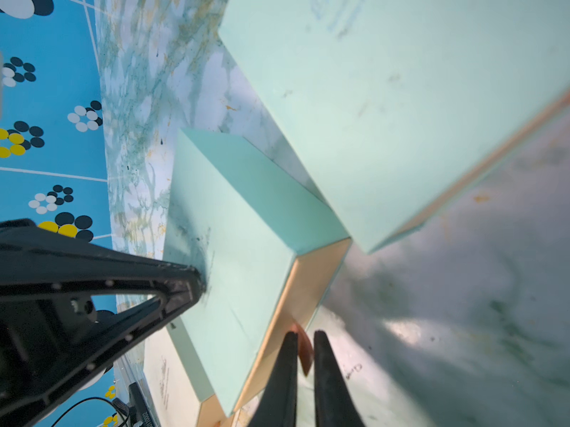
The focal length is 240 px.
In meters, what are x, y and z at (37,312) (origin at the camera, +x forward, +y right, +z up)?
(0.103, -0.099, -0.037)

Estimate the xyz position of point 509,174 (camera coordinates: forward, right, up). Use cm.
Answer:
(5.8, 5.8, 0.9)

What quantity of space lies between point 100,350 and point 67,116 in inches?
21.97

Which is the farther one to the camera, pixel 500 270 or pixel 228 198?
pixel 228 198

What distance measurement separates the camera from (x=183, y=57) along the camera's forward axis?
0.629 feet

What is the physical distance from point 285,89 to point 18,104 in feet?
2.034

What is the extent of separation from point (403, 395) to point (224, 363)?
71 mm

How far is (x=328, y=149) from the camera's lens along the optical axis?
0.186 feet

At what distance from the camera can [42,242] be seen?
0.110 meters

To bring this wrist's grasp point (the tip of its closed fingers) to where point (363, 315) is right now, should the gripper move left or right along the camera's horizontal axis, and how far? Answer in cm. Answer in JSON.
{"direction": "right", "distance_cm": 2.5}

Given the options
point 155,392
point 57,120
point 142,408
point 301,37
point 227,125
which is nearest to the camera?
point 301,37

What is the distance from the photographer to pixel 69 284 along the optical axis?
98 mm

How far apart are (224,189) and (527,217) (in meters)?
0.091

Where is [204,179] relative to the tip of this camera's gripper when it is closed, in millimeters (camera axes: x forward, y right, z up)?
(7, -40, 63)

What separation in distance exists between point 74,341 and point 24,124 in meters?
0.538

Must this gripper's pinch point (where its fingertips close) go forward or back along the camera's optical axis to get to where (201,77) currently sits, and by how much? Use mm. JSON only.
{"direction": "forward", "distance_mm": 76}

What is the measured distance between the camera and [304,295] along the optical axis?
8.8cm

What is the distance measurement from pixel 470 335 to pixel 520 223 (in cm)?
3.3

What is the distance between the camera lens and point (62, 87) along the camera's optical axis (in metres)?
0.474

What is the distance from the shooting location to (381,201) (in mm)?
48

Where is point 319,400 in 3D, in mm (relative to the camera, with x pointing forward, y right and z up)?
(61, 9, -45)

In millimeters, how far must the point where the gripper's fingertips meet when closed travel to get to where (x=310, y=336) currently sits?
19

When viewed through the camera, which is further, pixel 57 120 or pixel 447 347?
pixel 57 120

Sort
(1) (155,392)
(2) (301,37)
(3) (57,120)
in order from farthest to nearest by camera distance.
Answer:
1. (3) (57,120)
2. (1) (155,392)
3. (2) (301,37)

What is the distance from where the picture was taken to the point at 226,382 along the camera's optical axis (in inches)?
4.16

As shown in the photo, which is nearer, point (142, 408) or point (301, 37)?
point (301, 37)

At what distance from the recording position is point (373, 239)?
5.0cm
